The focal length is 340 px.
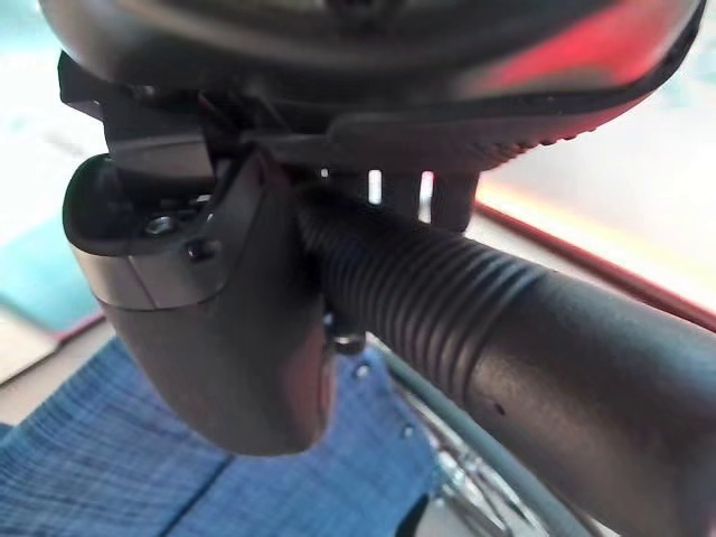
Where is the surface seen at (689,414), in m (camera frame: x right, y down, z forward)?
(0.043, 0.018, 0.043)

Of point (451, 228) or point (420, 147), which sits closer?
point (420, 147)

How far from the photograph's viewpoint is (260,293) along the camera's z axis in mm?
65

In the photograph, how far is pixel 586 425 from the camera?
0.164 feet

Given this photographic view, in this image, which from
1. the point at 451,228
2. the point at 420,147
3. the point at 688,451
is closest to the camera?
the point at 688,451

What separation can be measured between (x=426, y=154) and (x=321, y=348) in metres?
0.052

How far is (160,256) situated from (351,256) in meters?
0.038

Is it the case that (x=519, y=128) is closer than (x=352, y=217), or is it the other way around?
(x=519, y=128)

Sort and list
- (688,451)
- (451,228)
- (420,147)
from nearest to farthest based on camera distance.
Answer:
(688,451)
(420,147)
(451,228)

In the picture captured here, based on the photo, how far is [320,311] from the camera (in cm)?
8.5

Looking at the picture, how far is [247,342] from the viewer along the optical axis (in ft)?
0.216

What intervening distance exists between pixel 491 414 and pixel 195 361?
0.056m

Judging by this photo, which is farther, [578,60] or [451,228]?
[451,228]

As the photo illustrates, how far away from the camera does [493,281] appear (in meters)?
0.062

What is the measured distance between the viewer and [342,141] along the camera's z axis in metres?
0.063

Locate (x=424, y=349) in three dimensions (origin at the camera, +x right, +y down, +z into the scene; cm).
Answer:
(1.3, 1.4, 6.6)

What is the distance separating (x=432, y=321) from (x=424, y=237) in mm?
19

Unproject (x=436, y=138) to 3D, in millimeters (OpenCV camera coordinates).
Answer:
(14, -26, 61)

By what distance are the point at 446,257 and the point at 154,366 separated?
0.060 m

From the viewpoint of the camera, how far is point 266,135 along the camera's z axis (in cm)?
6.5

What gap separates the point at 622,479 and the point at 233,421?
2.78 inches

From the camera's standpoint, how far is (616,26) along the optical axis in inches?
1.78

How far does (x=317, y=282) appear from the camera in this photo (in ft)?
0.274
